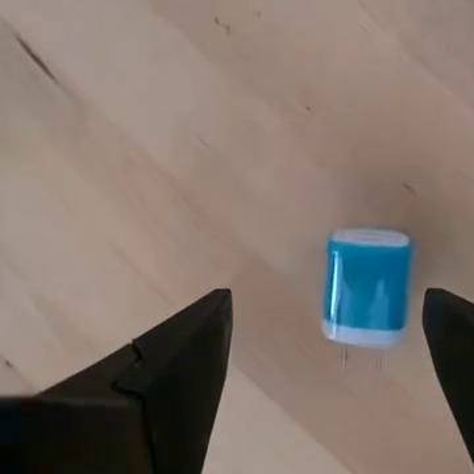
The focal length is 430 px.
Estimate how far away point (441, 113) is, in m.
0.145
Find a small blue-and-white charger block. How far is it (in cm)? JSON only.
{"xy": [369, 287], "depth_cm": 13.5}
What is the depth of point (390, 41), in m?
0.144
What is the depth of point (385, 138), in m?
0.151
